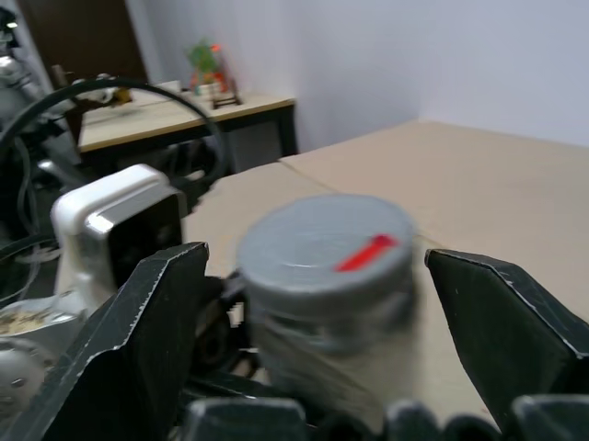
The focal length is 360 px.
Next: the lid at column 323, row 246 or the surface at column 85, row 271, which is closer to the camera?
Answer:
The lid at column 323, row 246.
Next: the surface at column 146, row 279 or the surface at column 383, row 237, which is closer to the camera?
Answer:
The surface at column 146, row 279.
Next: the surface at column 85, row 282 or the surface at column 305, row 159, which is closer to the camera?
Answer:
The surface at column 85, row 282.
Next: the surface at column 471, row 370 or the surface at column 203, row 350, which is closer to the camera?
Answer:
The surface at column 471, row 370.
